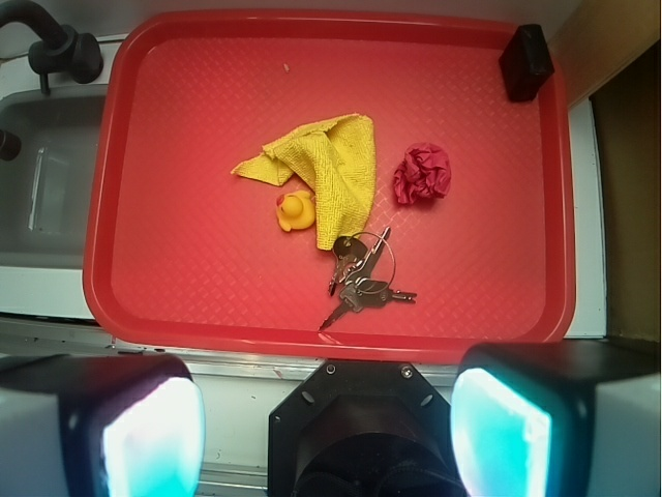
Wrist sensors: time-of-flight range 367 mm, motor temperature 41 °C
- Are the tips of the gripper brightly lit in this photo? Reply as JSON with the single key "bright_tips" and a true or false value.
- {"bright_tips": true}
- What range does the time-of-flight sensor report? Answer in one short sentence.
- The time-of-flight sensor reports a range of 367 mm.
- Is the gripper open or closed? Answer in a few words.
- It is open.
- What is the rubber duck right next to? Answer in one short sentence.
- The rubber duck is right next to the yellow cloth.
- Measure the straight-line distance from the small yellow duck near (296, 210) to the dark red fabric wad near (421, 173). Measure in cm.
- Roughly 10.2 centimeters
